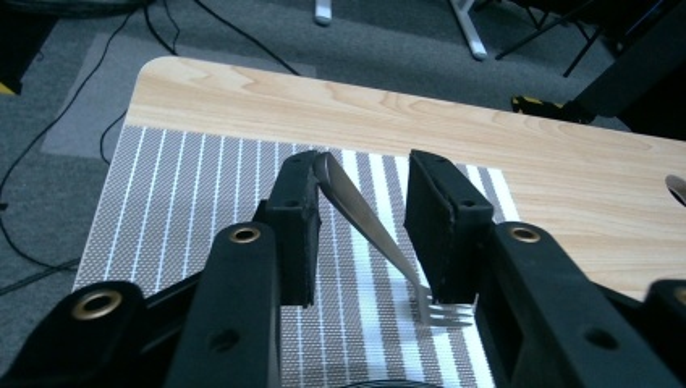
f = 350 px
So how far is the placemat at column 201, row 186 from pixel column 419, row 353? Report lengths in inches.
6.7in

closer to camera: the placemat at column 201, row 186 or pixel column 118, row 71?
The placemat at column 201, row 186

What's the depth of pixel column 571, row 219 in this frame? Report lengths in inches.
12.3in

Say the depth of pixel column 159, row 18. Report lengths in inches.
49.9in

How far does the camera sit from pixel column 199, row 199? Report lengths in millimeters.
222mm

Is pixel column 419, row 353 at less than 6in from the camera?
No

